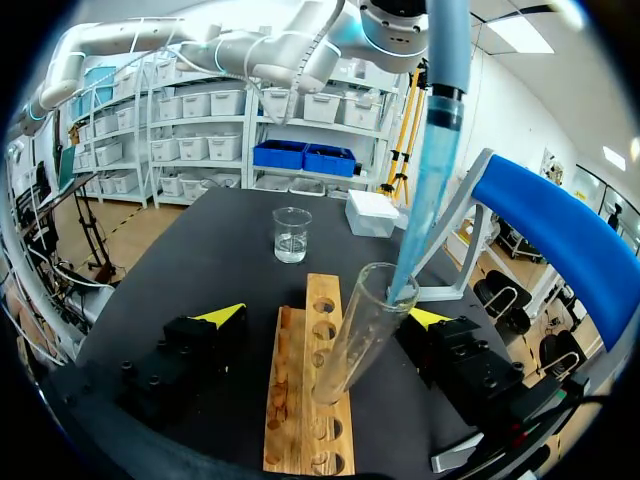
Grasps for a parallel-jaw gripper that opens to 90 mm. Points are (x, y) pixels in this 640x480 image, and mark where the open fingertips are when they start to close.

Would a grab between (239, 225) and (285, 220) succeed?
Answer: No

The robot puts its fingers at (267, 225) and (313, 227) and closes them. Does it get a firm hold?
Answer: Yes

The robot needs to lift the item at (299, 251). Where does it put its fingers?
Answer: [[266, 229], [315, 233]]

